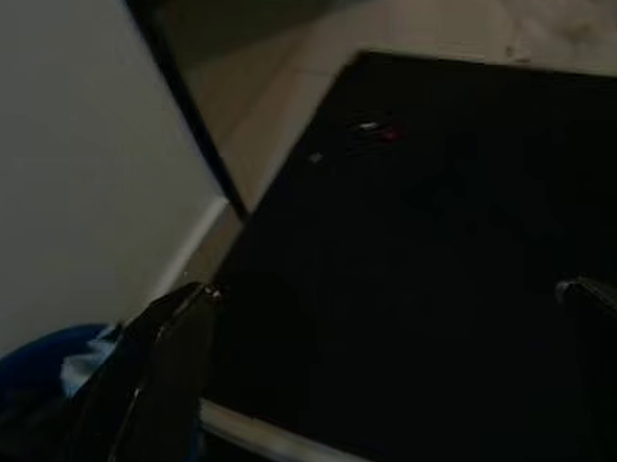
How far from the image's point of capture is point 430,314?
2.949 ft

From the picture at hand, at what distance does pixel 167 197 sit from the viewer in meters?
0.90

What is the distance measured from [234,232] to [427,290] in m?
0.36

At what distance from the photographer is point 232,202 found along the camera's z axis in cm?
105.3

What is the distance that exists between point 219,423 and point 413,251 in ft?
1.32

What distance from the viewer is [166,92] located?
2.767ft

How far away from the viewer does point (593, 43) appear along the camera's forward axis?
46.84 inches

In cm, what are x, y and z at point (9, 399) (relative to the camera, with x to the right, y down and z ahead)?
(-33.9, 19.2, 69.7)

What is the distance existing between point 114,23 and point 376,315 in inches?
21.67

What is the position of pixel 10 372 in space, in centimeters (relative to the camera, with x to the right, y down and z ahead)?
(-33.7, 16.1, 69.6)

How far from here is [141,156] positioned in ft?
2.74

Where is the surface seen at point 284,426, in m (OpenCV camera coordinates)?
(-0.033, 0.284, 0.861)

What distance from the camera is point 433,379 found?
84.6cm

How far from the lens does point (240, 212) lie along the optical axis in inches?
42.69

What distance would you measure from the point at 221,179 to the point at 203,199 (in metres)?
0.05

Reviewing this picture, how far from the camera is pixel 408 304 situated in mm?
918
